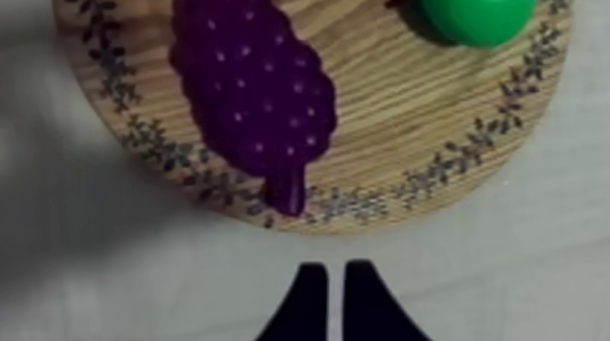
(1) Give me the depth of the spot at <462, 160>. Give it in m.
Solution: The spot at <462, 160> sits about 0.349 metres away.
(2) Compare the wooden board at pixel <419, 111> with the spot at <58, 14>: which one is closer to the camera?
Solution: Closer: the spot at <58, 14>
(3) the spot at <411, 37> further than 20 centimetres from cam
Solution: yes
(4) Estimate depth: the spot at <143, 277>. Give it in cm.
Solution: Depth: 32.9 centimetres.
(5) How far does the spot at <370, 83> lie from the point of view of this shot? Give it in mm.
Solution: Its depth is about 340 millimetres.
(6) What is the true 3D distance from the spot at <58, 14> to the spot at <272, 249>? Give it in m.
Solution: My estimate is 0.186 metres.
